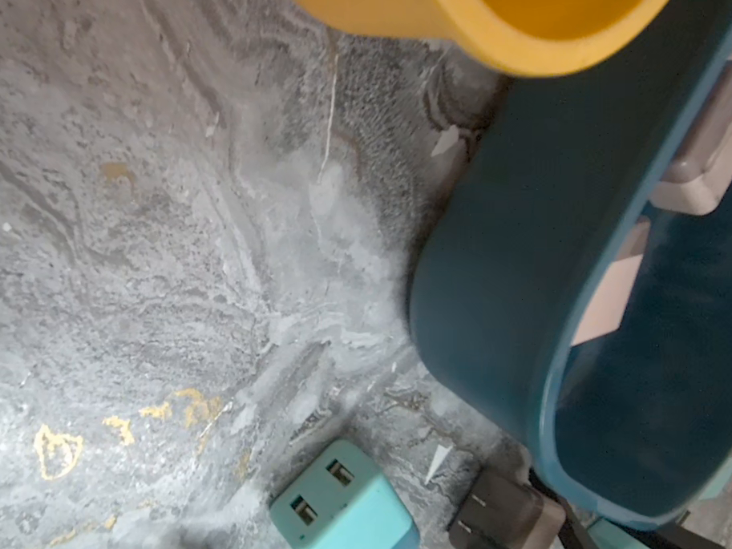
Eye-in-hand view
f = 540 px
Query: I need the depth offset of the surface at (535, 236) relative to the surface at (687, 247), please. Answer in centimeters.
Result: -11.5 cm
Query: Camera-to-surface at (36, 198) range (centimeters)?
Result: 11.5 cm
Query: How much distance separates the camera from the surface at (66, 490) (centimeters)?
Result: 13.8 cm
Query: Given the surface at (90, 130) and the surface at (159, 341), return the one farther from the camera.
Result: the surface at (159, 341)
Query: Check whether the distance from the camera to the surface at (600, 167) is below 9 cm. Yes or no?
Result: no
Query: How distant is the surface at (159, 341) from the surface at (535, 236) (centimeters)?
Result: 10.8 cm
